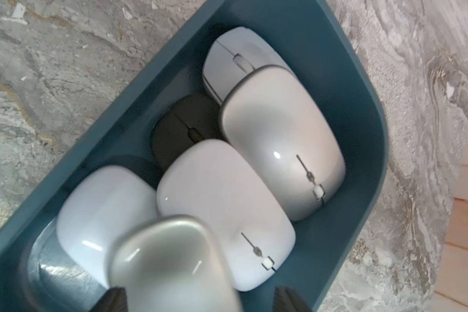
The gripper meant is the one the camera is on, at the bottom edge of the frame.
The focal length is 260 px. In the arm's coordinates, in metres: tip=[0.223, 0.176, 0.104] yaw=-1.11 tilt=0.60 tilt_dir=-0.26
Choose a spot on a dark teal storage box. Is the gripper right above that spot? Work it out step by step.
Dark teal storage box: at (368, 162)
Where the gripper would land: (147, 224)
Offset right in the image ≈ 0.152 m
Offset up in the image ≈ 0.041 m
Image right, in the arm's axes = (cos(yaw), sin(yaw)) = (cos(-1.11), sin(-1.11)) = (0.445, -0.896)
Image up, in the arm's axes = (-sin(yaw), cos(yaw)) = (0.896, 0.445)
Move = offset right · image right + offset up · image up = 0.152 · (0.445, -0.896) + 0.041 · (0.896, 0.445) = (0.104, -0.118) m
Target = tip + move = (0.223, 0.176) + (0.104, -0.118) = (0.327, 0.058) m
Length of the move = √(0.104² + (-0.118)²) = 0.157 m
Lined up (within 0.02 m)? 0.157 ≥ 0.02, so no
